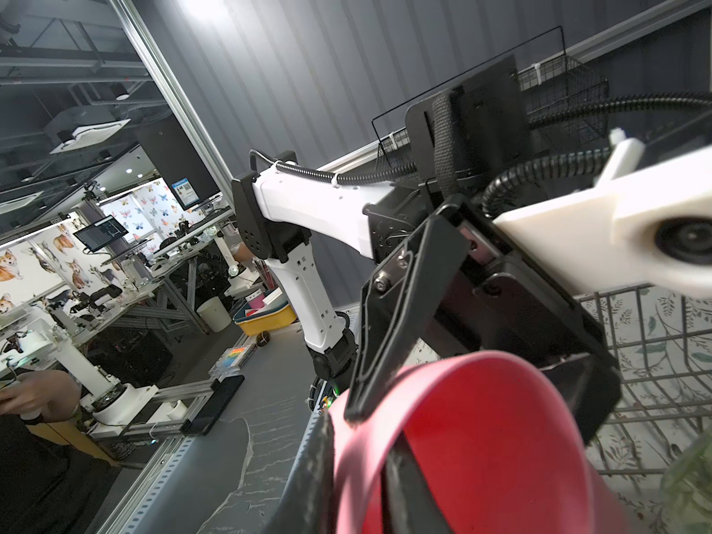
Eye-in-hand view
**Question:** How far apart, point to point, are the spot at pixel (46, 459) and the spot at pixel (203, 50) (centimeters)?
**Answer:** Roughly 100.5 centimeters.

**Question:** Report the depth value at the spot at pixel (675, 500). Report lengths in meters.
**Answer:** Roughly 0.307 meters.

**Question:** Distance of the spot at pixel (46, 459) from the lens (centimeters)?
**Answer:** Roughly 75.9 centimeters.

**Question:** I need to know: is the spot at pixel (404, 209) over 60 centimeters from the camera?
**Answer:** No.

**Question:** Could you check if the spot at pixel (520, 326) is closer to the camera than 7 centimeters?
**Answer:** No.

